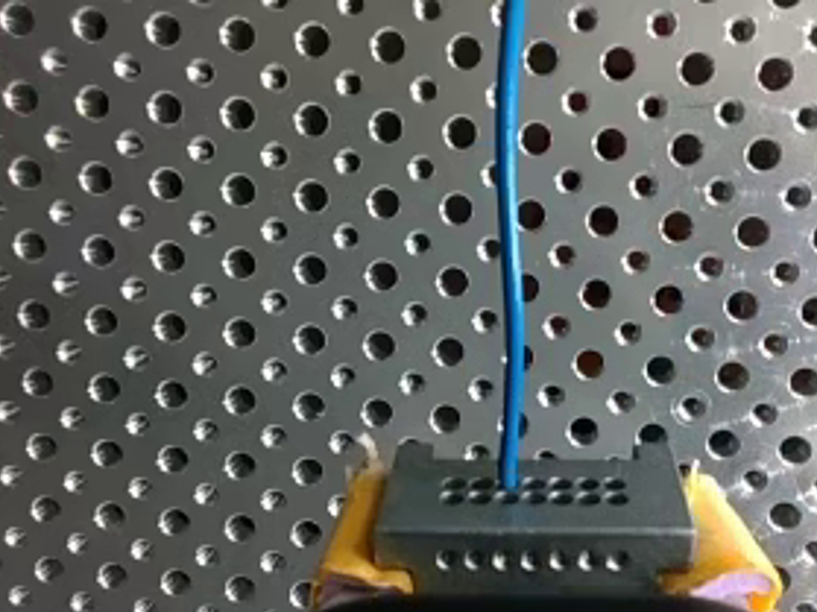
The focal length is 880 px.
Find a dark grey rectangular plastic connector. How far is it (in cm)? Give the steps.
Location: (590, 531)
Endpoints: (379, 519), (689, 519)
Span in the image = 689 - 379 = 310 px
Physical span ≈ 3.9 cm
Distance from the camera = focal length * physical span / span in the image = 880 * 3.9 / 310 = 11.1 cm
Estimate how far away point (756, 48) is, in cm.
22.7
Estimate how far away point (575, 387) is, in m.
0.25
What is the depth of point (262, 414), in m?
0.26
